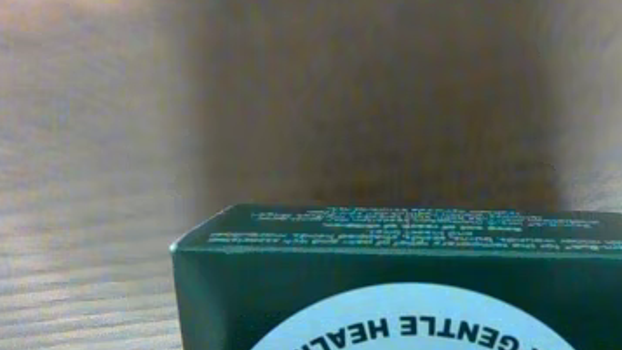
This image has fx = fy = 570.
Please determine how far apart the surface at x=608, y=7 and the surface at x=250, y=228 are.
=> 7.7 centimetres
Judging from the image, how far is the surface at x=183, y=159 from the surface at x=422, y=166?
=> 4.8 centimetres
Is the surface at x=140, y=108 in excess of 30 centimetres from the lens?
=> No
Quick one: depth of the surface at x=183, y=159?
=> 12.0 centimetres
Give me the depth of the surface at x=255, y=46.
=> 11.3 centimetres
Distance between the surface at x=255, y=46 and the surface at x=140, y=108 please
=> 2.7 centimetres
